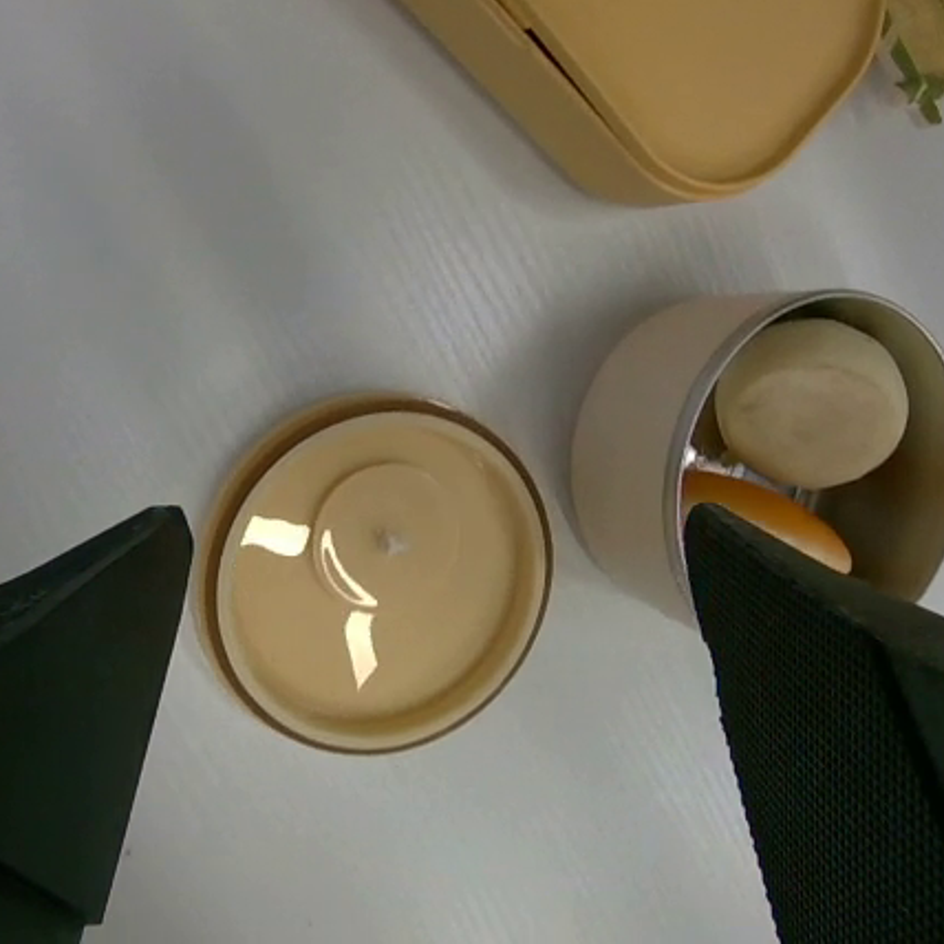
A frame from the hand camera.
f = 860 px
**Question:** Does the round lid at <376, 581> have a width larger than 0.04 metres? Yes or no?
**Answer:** yes

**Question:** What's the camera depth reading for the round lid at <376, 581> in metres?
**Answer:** 0.266 metres

